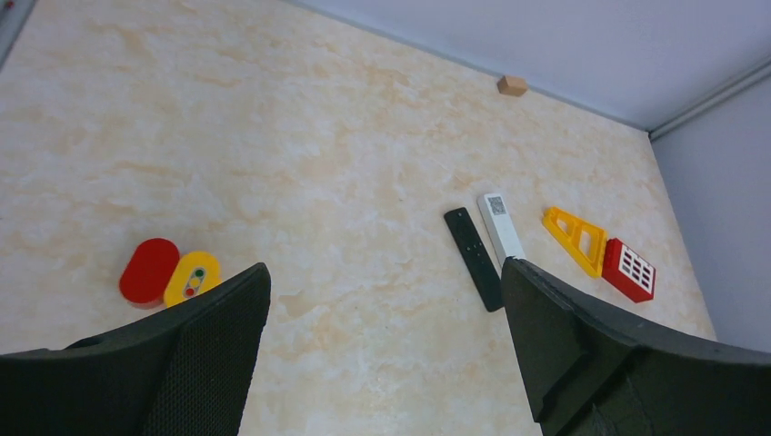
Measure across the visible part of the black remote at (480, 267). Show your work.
True size ~ 15.0 cm
Opposite edges: (454, 210), (499, 308)
Apparent size = sqrt((499 - 454)**2 + (308 - 210)**2) = 108 px
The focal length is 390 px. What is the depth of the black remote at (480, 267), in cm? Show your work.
Depth = focal length * true size / apparent size = 390 * 15.0 / 108 = 54.2 cm
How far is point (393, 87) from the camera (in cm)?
62.5
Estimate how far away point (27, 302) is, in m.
0.340
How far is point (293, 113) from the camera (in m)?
0.527
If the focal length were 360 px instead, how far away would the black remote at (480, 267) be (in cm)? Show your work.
Depth = focal length * true size / apparent size = 360 * 15.0 / 108 = 50.0 cm
